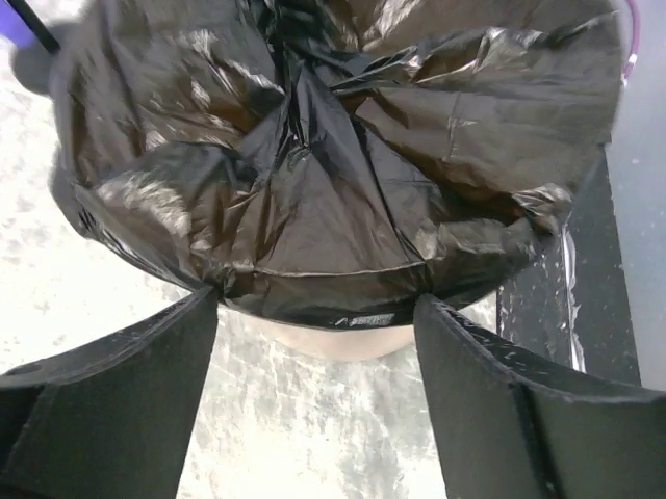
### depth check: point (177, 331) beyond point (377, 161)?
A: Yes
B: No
B

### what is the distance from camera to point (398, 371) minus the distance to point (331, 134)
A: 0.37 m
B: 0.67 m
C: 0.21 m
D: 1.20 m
C

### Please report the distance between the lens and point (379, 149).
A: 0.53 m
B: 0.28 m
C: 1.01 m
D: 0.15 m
D

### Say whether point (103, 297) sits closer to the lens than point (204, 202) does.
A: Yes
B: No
B

